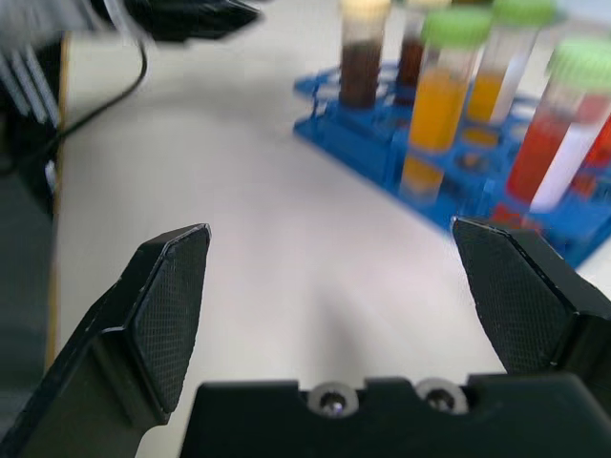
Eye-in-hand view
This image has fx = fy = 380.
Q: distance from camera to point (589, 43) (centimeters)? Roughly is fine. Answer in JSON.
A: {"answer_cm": 15}
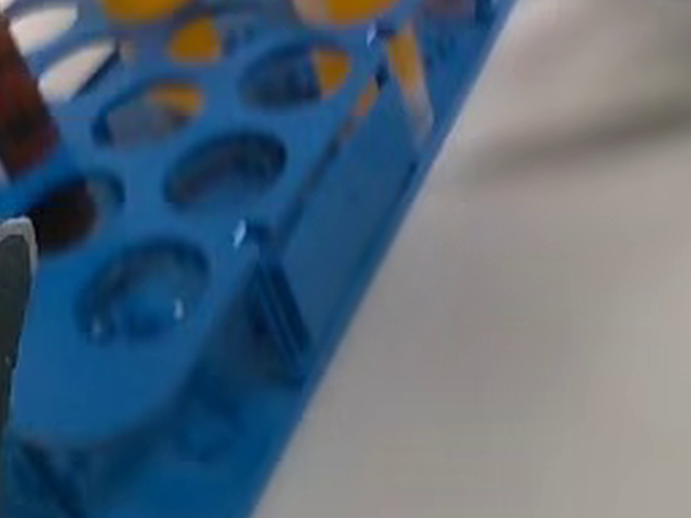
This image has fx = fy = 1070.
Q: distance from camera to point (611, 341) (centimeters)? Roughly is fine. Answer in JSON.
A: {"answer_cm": 23}
